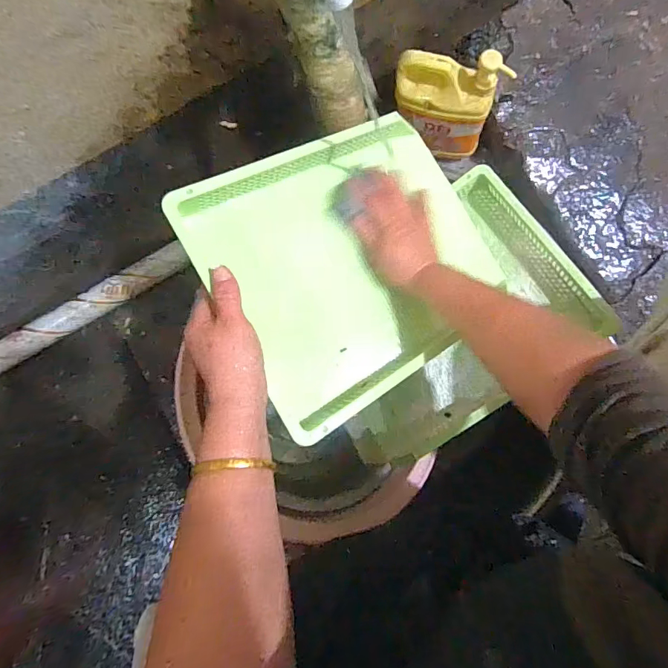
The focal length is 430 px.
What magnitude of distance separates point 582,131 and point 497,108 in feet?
0.48

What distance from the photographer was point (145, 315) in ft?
2.69

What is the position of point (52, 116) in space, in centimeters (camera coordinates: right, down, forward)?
(-27.4, -21.9, 43.4)

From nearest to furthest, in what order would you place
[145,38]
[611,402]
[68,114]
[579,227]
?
[611,402] → [145,38] → [68,114] → [579,227]

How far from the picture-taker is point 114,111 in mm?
459

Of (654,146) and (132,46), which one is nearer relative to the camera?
(132,46)

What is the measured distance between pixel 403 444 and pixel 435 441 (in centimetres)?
4.4

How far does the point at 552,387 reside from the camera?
310 mm

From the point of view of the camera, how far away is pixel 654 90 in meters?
0.61

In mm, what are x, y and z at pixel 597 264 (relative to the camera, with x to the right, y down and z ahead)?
(439, -118, 654)

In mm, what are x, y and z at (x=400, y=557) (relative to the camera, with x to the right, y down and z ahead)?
(66, 201, 419)

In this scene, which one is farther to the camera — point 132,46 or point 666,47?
point 666,47

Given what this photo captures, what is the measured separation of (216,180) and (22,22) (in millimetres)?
182

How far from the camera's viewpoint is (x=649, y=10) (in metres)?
0.59

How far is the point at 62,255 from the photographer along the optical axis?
2.242 feet

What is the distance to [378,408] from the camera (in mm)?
603

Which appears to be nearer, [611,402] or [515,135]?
[611,402]

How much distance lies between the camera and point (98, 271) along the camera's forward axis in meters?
0.76

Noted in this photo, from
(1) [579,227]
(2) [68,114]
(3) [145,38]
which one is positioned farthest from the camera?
(1) [579,227]

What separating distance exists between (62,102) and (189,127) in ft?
0.53

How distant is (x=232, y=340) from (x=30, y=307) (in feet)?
1.84

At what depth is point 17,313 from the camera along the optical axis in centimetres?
75.9
